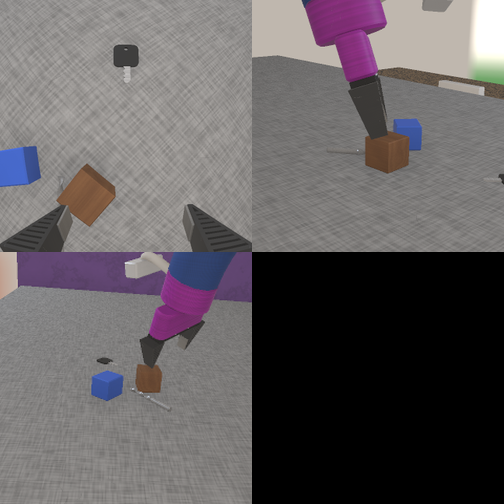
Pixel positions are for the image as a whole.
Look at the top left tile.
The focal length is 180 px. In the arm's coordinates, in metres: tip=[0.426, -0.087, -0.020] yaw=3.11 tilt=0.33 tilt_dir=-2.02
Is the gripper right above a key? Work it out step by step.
Key: at (126, 59)
Going straight down, the gripper lands at: (121, 194)
Error right in the image: about 0.006 m
Error up in the image: about 0.136 m
Image right, in the arm's axes = (cos(yaw), sin(yaw)) = (cos(3.11), sin(3.11)) = (-1.000, 0.032)
Image up, in the arm's axes = (-sin(yaw), cos(yaw)) = (-0.032, -1.000)
Move = error right * image right + error up * image up = 0.006 * (-1.000, 0.032) + 0.136 * (-0.032, -1.000) = (-0.010, -0.136) m
Target = tip + move = (0.426, -0.087) + (-0.010, -0.136) = (0.416, -0.223) m
Length of the move = sqrt((-0.010)^2 + (-0.136)^2) = 0.136 m
Lined up (within 0.02 m)? 0.136 >= 0.02, so no
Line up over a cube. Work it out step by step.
Cube: at (87, 195)
Going straight down, the gripper lands at: (121, 194)
Error right in the image: about -0.028 m
Error up in the image: about 0.011 m
Image right, in the arm's axes = (cos(yaw), sin(yaw)) = (cos(3.11), sin(3.11)) = (-1.000, 0.032)
Image up, in the arm's axes = (-sin(yaw), cos(yaw)) = (-0.032, -1.000)
Move = error right * image right + error up * image up = -0.028 * (-1.000, 0.032) + 0.011 * (-0.032, -1.000) = (0.028, -0.012) m
Target = tip + move = (0.426, -0.087) + (0.028, -0.012) = (0.454, -0.099) m
Length of the move = sqrt(0.028^2 + (-0.012)^2) = 0.030 m
Already lined up (within 0.02 m)? 0.030 >= 0.02, so no
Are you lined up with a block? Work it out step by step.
Block: at (16, 166)
Going straight down, the gripper lands at: (121, 194)
Error right in the image: about -0.092 m
Error up in the image: about 0.035 m
Image right, in the arm's axes = (cos(yaw), sin(yaw)) = (cos(3.11), sin(3.11)) = (-1.000, 0.032)
Image up, in the arm's axes = (-sin(yaw), cos(yaw)) = (-0.032, -1.000)
Move = error right * image right + error up * image up = -0.092 * (-1.000, 0.032) + 0.035 * (-0.032, -1.000) = (0.091, -0.038) m
Target = tip + move = (0.426, -0.087) + (0.091, -0.038) = (0.517, -0.125) m
Length of the move = sqrt(0.091^2 + (-0.038)^2) = 0.099 m
Lined up (within 0.02 m)? 0.099 >= 0.02, so no
